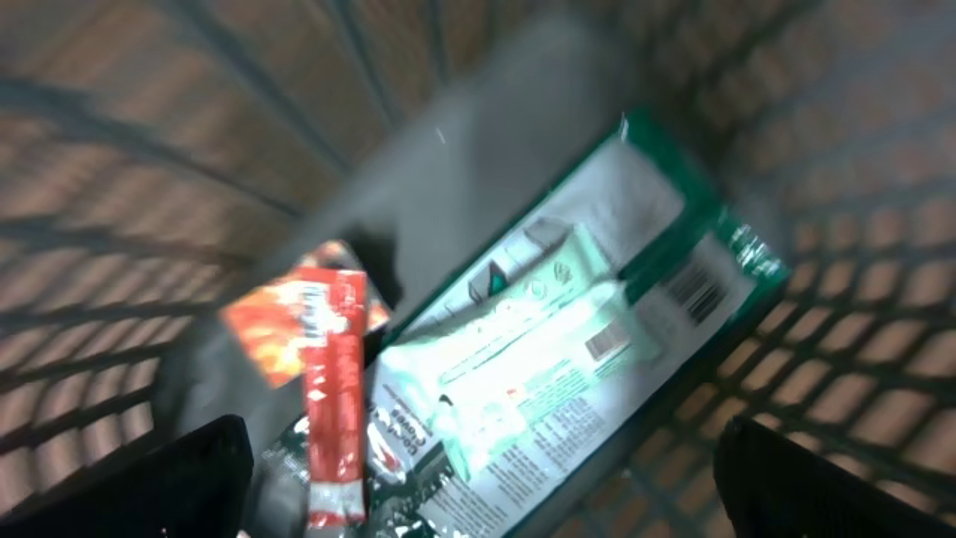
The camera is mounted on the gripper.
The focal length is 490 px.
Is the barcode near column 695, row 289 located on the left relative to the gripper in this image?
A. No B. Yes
A. No
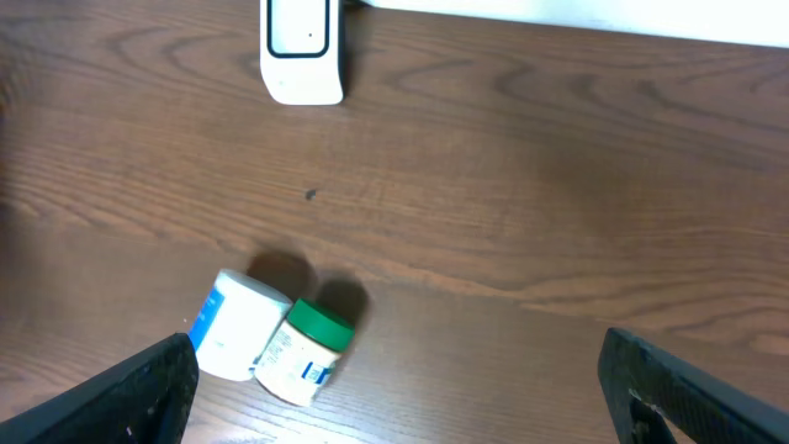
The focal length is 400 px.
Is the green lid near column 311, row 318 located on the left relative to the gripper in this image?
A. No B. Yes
B. Yes
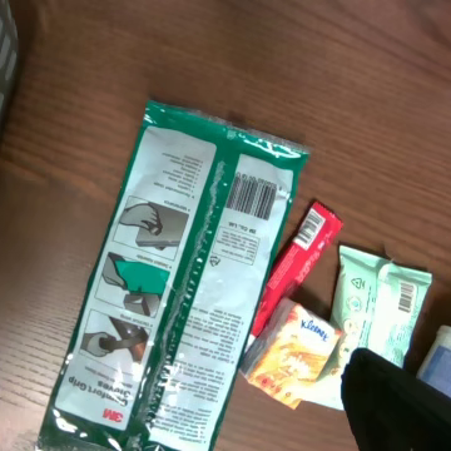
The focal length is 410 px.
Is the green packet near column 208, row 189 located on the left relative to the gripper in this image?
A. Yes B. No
B. No
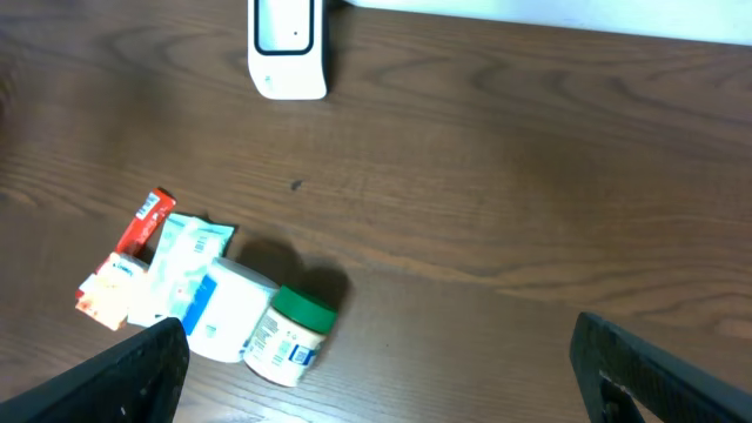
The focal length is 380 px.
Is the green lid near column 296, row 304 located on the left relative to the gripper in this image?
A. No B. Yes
B. Yes
